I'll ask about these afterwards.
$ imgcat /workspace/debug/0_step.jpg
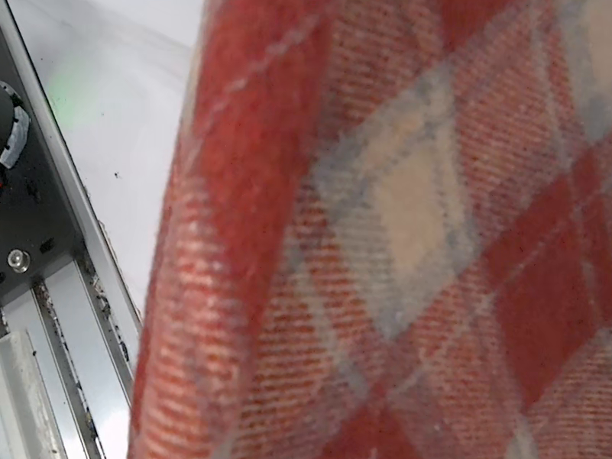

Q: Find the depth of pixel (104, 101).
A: 294 mm
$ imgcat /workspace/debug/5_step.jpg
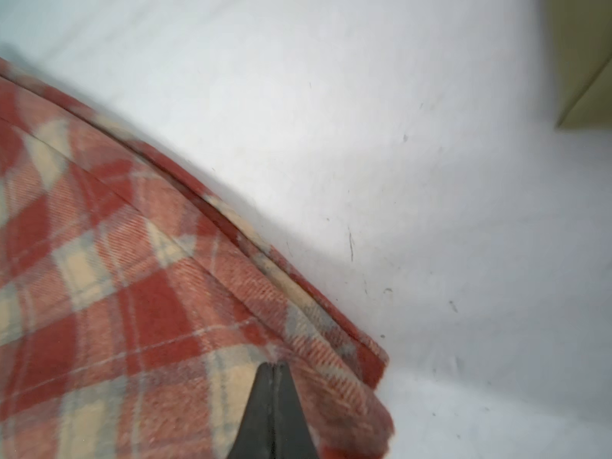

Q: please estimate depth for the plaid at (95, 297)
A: 144 mm
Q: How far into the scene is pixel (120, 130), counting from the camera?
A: 163 mm
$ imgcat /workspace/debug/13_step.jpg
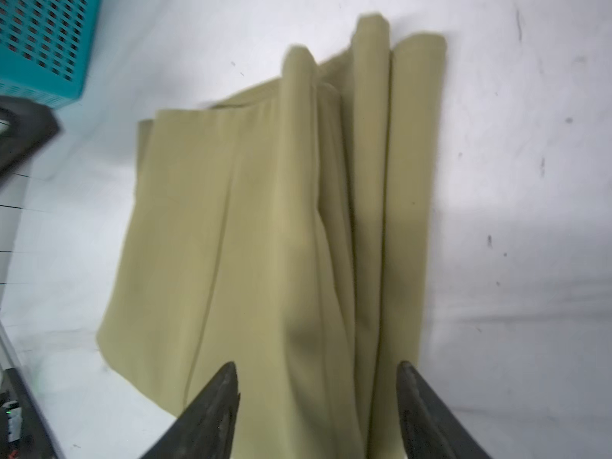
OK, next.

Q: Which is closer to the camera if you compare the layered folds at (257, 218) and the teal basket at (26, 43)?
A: the layered folds
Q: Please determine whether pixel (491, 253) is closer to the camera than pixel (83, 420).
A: yes
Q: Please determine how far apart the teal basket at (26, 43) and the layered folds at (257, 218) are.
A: 418 mm
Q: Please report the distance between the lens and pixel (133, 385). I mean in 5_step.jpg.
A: 131 mm
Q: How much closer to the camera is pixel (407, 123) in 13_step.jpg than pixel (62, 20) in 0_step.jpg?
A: 207 mm
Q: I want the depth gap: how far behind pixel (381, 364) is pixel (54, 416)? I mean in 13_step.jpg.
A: 196 mm
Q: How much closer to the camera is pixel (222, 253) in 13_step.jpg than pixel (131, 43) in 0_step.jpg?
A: 151 mm
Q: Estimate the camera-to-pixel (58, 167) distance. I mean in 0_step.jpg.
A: 281 mm
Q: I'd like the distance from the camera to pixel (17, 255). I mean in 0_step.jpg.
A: 245 mm
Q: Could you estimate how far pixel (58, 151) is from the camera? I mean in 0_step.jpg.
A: 285 mm
